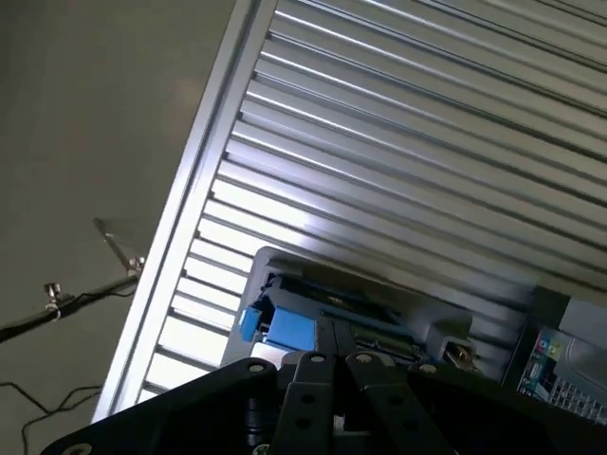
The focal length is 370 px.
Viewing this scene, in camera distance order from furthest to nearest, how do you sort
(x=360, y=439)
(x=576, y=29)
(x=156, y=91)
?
(x=156, y=91) → (x=576, y=29) → (x=360, y=439)

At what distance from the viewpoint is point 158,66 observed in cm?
118.7

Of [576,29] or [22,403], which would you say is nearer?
[576,29]

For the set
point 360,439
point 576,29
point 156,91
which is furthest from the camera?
point 156,91

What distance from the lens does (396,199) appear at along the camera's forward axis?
0.354 metres

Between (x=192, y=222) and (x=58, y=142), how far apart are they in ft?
3.733

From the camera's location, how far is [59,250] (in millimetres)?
1220

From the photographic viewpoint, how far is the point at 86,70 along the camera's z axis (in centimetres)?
120.0

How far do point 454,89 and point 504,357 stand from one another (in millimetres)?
262

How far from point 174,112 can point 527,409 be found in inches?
49.97

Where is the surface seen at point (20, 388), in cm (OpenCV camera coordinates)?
(-94.6, 52.4, 123.3)

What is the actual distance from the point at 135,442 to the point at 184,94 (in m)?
1.259

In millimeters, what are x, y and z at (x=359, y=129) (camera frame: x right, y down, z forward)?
(54, -96, 352)

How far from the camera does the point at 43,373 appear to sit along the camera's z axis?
1225 mm

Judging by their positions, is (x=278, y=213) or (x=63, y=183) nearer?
(x=278, y=213)

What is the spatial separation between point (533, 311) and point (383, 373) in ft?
1.026

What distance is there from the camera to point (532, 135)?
350 mm

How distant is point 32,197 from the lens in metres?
1.222

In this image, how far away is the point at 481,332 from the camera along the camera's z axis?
1.177 ft

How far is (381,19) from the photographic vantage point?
0.348 m

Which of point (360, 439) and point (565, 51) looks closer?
point (360, 439)

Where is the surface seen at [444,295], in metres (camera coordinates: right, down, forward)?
(0.135, 0.061, 0.357)

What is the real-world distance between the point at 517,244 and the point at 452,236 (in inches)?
2.48
